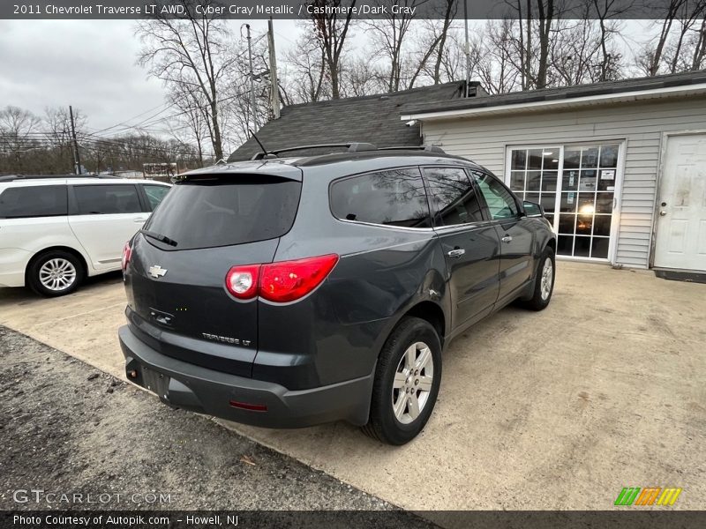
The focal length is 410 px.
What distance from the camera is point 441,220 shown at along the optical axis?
8.84 feet

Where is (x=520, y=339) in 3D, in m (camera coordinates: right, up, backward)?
(1.58, -0.71, -3.83)

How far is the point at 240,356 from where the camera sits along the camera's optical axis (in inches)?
72.6

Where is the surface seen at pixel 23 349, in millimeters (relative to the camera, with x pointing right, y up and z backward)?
(-3235, -836, -3977)

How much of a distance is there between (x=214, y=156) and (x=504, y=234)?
2635 cm

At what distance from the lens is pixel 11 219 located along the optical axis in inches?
210

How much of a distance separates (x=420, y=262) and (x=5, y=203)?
582cm

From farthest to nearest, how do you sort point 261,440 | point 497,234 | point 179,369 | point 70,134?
point 70,134 → point 497,234 → point 261,440 → point 179,369

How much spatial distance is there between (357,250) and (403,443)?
118 cm

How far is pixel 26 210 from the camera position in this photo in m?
5.51

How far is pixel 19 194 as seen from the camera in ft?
17.9

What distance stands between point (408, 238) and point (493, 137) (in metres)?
6.33

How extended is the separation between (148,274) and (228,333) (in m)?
0.66

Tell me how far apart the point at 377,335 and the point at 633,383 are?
2.22 metres

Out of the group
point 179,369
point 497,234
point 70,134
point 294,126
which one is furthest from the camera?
point 70,134

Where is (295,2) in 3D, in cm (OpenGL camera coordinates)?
(-249, 1131, -1745)

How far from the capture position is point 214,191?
2.23 m

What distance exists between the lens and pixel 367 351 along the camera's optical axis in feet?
6.59

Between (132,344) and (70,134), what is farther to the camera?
(70,134)

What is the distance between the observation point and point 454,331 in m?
2.83

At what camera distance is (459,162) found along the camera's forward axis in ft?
10.6

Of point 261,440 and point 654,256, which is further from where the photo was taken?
point 654,256

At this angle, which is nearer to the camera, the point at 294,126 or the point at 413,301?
the point at 413,301
